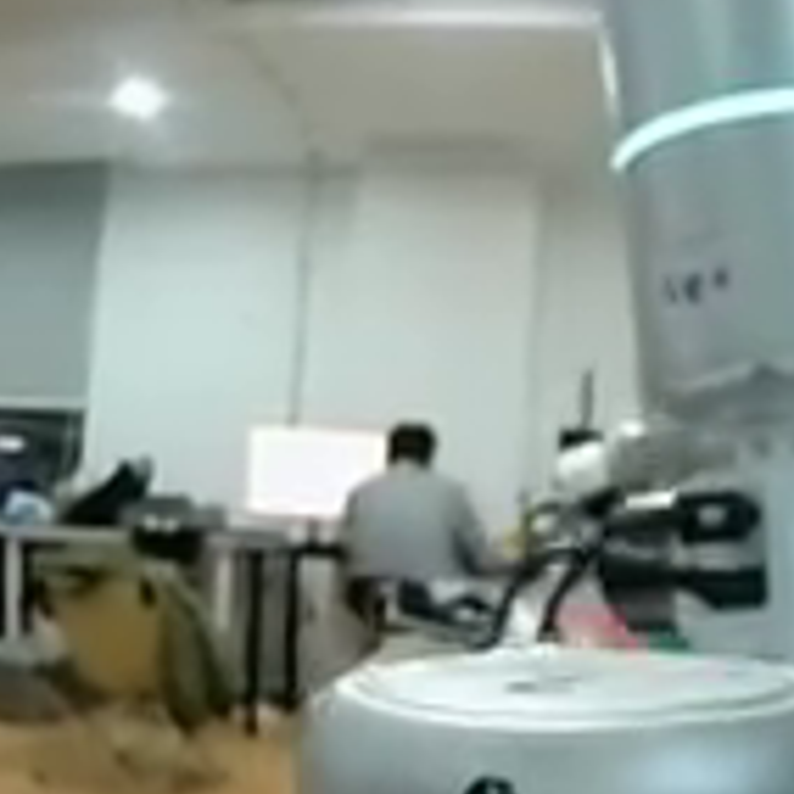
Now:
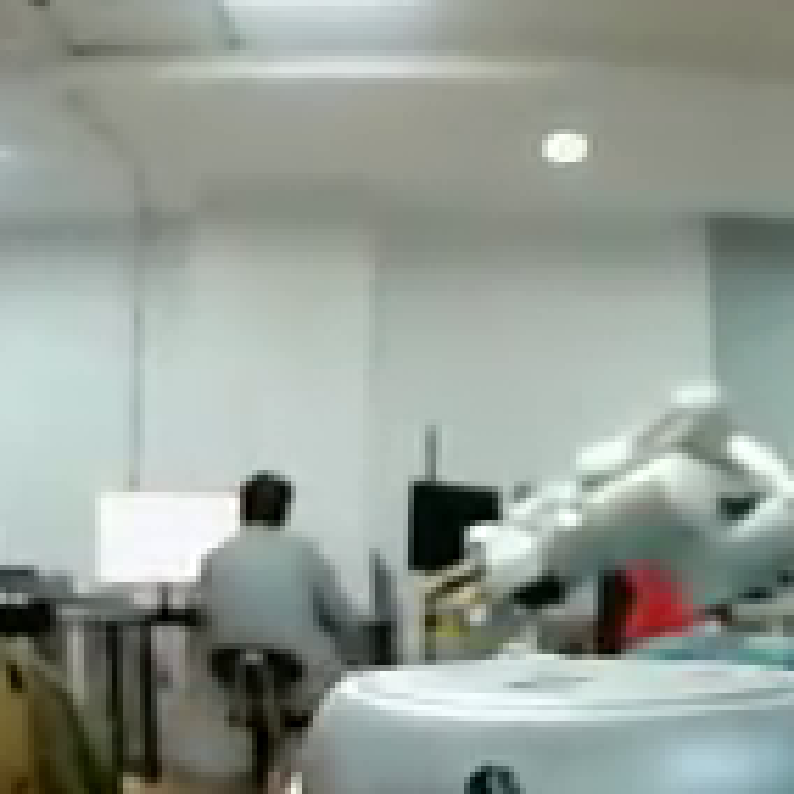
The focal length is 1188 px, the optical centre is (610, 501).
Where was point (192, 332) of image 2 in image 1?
[356, 276]
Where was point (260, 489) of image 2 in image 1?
[405, 432]
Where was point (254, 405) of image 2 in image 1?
[414, 349]
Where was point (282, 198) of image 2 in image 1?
[447, 147]
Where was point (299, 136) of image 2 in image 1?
[460, 86]
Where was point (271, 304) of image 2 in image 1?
[433, 251]
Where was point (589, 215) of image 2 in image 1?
hidden
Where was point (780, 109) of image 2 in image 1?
out of view
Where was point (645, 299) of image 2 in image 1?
out of view
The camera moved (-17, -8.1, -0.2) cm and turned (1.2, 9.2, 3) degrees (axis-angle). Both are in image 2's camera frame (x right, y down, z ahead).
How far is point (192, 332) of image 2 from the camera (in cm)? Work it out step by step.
Same point in image 1: (356, 276)
Lens distortion: too large to triangulate
Depth: about 464.0 cm
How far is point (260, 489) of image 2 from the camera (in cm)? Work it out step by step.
Same point in image 1: (405, 432)
Lens distortion: too large to triangulate
Depth: about 396.2 cm
